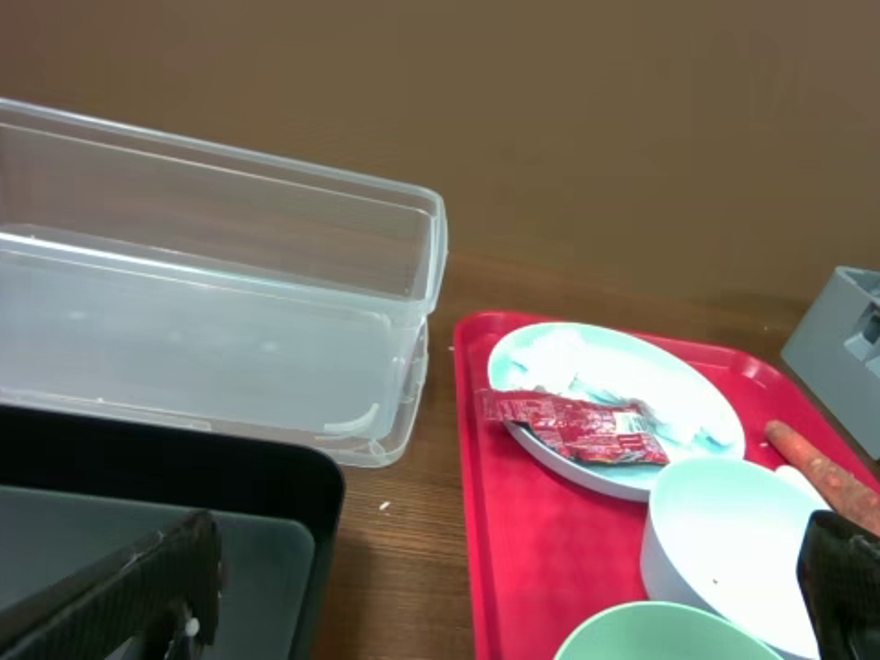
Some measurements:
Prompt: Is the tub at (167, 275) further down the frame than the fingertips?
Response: no

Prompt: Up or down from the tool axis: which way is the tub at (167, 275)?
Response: down

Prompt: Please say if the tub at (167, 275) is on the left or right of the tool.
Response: left

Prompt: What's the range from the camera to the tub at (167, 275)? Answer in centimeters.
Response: 26.3 cm

